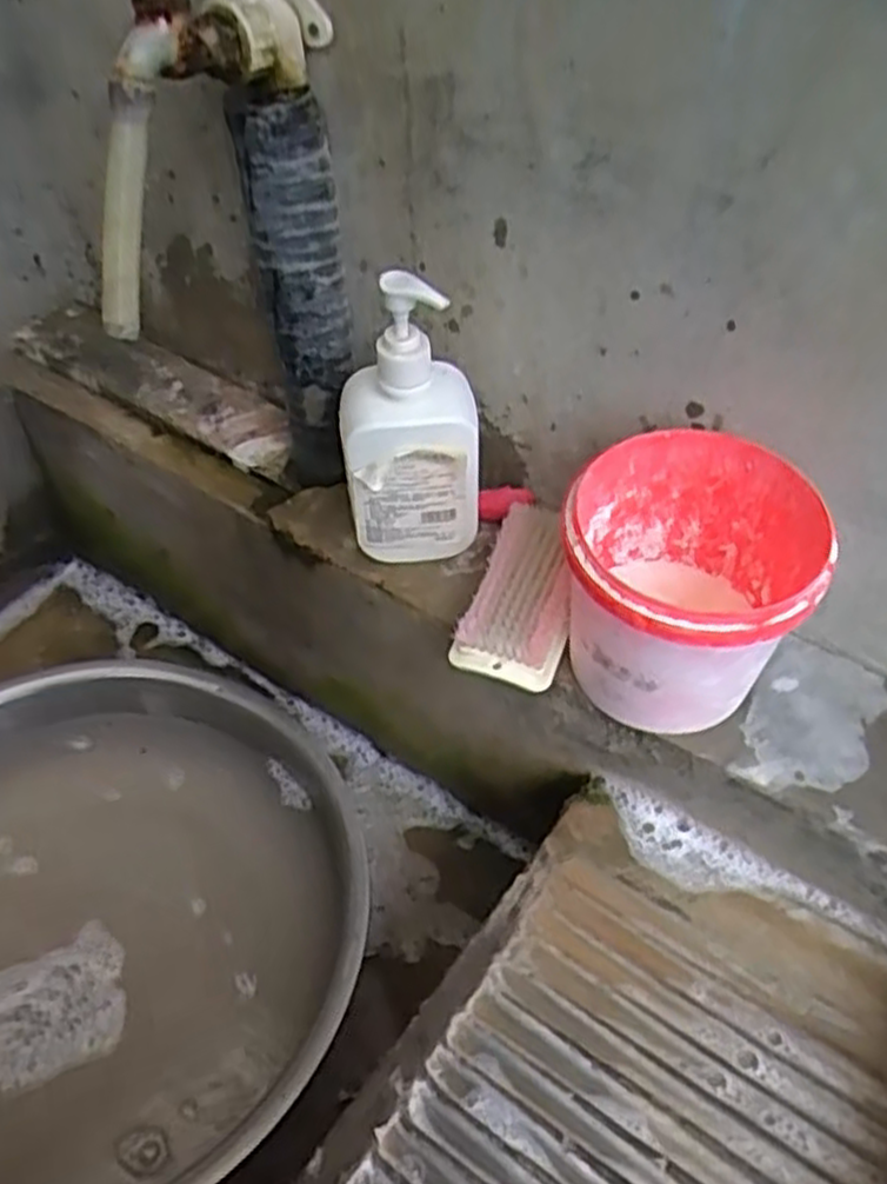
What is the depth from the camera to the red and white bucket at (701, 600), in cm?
50.7
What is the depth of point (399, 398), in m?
0.518
